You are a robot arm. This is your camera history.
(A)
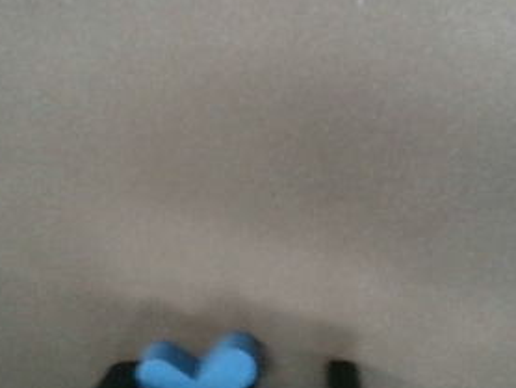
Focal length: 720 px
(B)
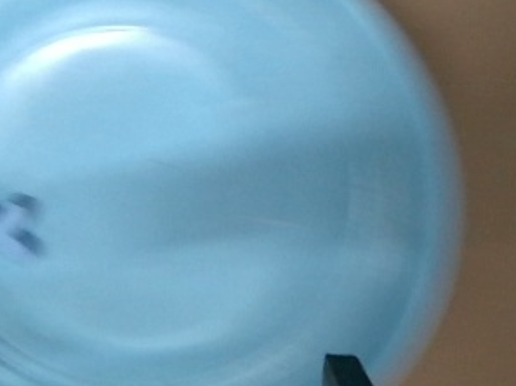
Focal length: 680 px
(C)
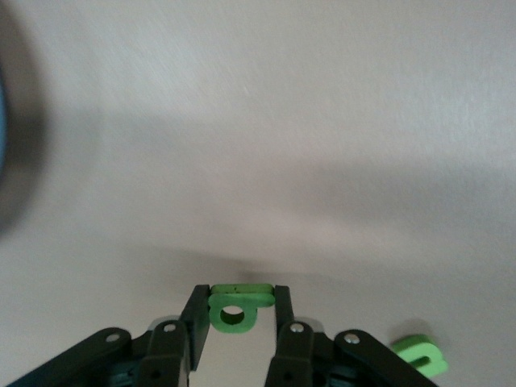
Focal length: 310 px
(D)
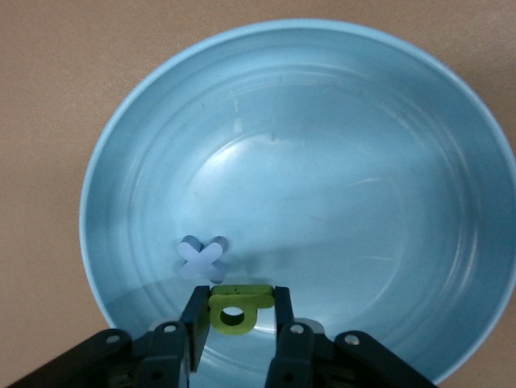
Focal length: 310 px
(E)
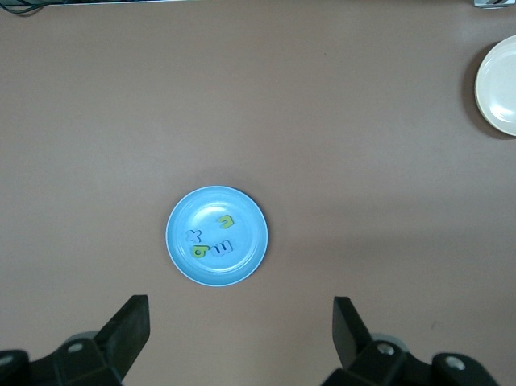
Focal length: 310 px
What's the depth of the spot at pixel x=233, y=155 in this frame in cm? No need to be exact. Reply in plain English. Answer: I'd say 63 cm.
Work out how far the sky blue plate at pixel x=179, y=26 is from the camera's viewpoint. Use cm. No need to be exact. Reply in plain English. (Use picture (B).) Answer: Maybe 21 cm.
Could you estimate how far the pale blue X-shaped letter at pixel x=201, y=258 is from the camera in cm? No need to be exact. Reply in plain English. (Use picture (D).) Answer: About 16 cm from the camera.
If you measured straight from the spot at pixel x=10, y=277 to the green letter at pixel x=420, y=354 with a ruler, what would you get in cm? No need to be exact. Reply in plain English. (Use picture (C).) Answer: My estimate is 26 cm.
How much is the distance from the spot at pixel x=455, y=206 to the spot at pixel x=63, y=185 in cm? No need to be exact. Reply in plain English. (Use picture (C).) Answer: approx 23 cm
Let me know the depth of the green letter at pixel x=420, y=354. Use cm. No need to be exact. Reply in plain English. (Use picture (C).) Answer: Maybe 18 cm.
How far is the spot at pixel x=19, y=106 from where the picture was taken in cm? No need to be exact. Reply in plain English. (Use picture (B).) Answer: Its depth is about 21 cm.
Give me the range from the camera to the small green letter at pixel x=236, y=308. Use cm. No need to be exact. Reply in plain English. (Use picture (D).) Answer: The depth is 17 cm.
